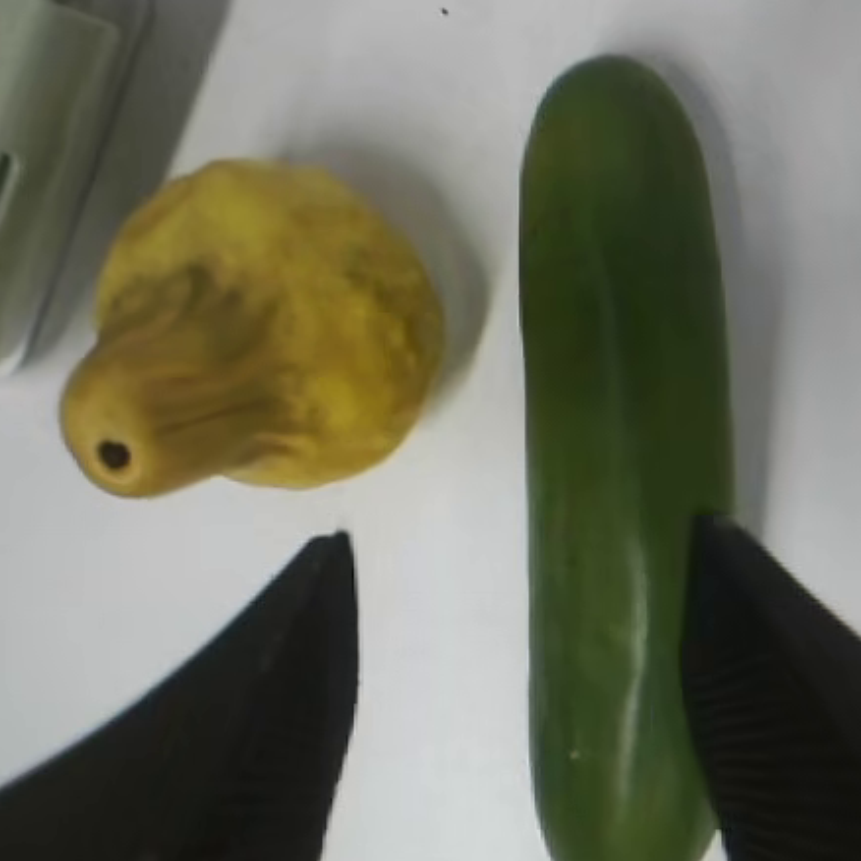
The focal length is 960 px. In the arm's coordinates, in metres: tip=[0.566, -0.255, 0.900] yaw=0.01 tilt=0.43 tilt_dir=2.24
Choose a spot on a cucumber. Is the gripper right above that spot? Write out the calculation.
Cucumber: at (622, 460)
Where the gripper would land: (605, 490)
Gap right in the image ~ 0.003 m
Gap up in the image ~ 0.006 m
Image right, in the arm's axes = (cos(yaw), sin(yaw)) = (cos(0.01), sin(0.01)) = (1.000, 0.010)
Image up, in the arm's axes = (-sin(yaw), cos(yaw)) = (-0.010, 1.000)
Move = gap right * image right + gap up * image up = 0.003 * (1.000, 0.010) + 0.006 * (-0.010, 1.000) = (0.003, 0.006) m
New position = tip + move = (0.566, -0.255) + (0.003, 0.006) = (0.569, -0.249) m
Distance to move = sqrt(0.003**2 + 0.006**2) = 0.007 m
Lined up (within 0.02 m)? 0.007 < 0.02, so yes
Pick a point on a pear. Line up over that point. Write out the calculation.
Pear: at (260, 331)
Where the gripper would land: (605, 490)
Gap right in the image ~ -0.061 m
Gap up in the image ~ 0.031 m
Image right, in the arm's axes = (cos(yaw), sin(yaw)) = (cos(0.01), sin(0.01)) = (1.000, 0.010)
Image up, in the arm's axes = (-sin(yaw), cos(yaw)) = (-0.010, 1.000)
Move = gap right * image right + gap up * image up = -0.061 * (1.000, 0.010) + 0.031 * (-0.010, 1.000) = (-0.061, 0.030) m
New position = tip + move = (0.566, -0.255) + (-0.061, 0.030) = (0.505, -0.225) m
Distance to move = sqrt((-0.061)**2 + 0.030**2) = 0.068 m
Lined up before moving (within 0.02 m)? 0.068 >= 0.02, so no
